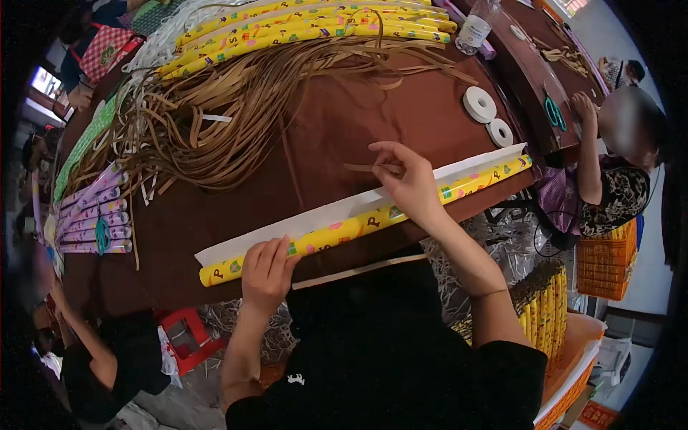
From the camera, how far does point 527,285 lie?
647mm

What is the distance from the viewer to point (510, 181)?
361 millimetres

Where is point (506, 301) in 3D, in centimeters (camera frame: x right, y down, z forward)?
(24.2, 12.8, 24.2)

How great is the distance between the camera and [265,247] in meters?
0.298

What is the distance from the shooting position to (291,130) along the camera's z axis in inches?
13.83

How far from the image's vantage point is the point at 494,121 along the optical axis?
0.367 metres

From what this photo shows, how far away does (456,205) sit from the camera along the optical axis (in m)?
0.348

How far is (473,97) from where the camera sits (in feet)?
1.188

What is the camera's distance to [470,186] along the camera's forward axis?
0.339 metres

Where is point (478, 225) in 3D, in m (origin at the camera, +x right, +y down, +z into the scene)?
(0.777, 0.055, 1.095)

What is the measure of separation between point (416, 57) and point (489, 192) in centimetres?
32.5

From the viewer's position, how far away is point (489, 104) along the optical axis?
36.1 centimetres

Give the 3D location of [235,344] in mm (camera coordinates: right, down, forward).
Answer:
(-180, 213, 287)
